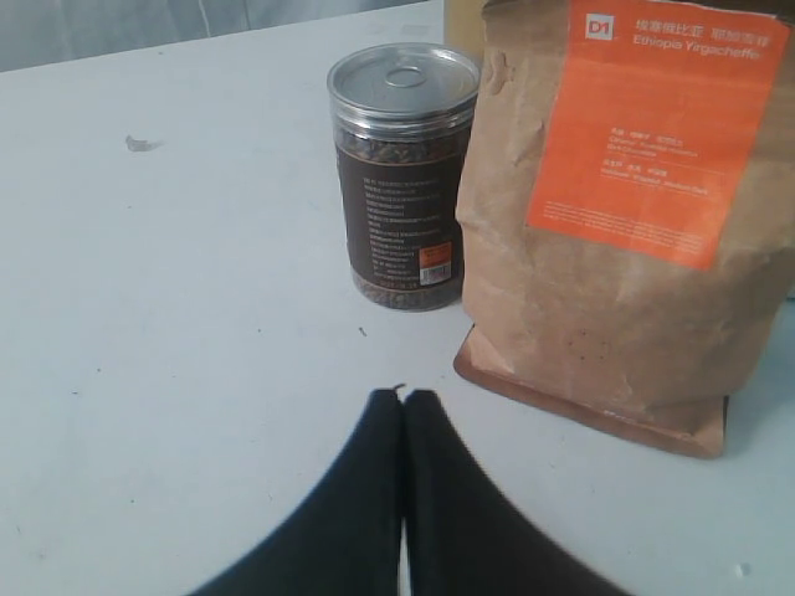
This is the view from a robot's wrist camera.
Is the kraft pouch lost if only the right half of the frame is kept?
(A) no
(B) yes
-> (A)
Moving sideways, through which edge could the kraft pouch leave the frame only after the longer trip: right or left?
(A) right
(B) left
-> (B)
